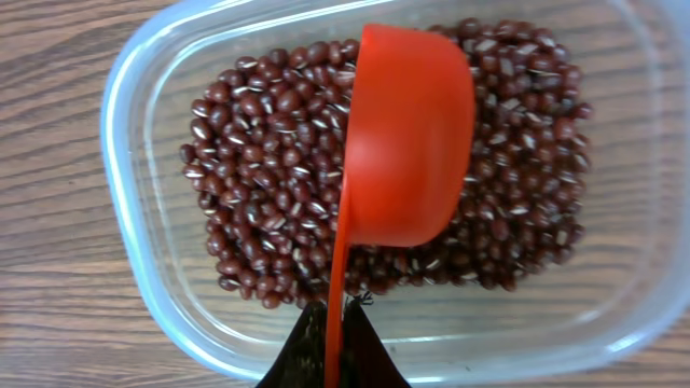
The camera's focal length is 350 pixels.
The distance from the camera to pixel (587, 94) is 14.8 centimetres.
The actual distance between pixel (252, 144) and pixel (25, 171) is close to 15.2 centimetres.
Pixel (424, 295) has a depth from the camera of 17.5 centimetres.
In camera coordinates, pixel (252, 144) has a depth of 12.9 centimetres.
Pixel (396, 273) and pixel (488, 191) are 4.5 centimetres apart.
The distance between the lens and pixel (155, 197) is 18.1 centimetres.
